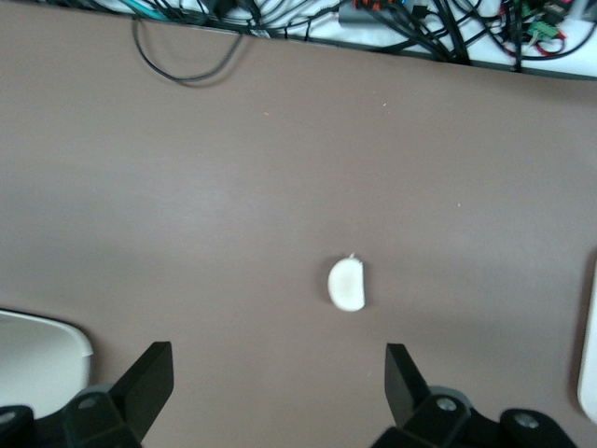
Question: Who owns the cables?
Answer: Can't tell from the photo

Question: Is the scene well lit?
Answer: Yes, the surface is evenly lit with only soft shadows.

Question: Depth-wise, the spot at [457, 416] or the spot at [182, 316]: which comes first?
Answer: The spot at [457, 416].

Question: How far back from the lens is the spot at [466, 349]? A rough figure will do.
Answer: 46 cm.

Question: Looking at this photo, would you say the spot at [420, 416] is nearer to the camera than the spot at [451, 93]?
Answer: Yep.

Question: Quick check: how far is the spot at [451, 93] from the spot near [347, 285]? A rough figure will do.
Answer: 28 cm.

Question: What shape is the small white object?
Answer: Rounded with one flat side

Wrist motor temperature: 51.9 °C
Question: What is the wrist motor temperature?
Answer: 51.9 °C

